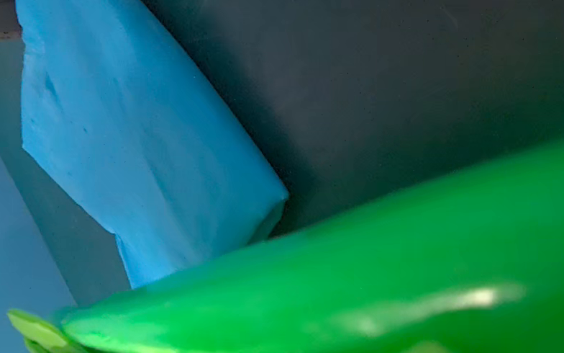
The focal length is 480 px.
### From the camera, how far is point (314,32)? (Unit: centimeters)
17.1 centimeters

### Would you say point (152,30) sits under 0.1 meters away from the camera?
No

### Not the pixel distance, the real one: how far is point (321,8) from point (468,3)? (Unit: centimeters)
5.5 centimeters

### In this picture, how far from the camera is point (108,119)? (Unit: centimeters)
28.4 centimeters

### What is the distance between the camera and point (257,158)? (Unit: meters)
0.219 meters

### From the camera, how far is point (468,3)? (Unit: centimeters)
12.4 centimeters

